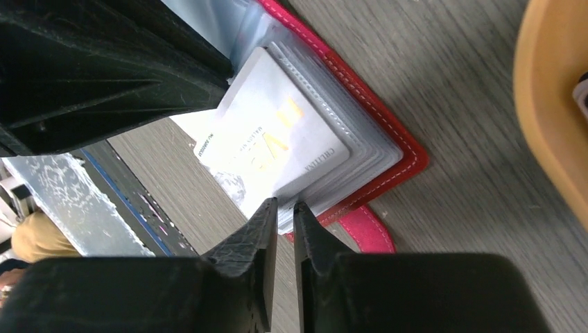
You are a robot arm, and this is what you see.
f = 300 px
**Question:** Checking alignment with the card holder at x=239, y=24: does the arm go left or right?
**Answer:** Left.

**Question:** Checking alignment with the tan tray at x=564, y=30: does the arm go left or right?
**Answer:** Right.

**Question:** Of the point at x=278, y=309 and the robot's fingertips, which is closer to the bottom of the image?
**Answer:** The point at x=278, y=309.

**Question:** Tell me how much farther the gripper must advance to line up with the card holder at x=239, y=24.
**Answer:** Approximately 1.8 in.

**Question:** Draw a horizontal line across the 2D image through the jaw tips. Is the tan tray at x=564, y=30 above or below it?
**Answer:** Above.

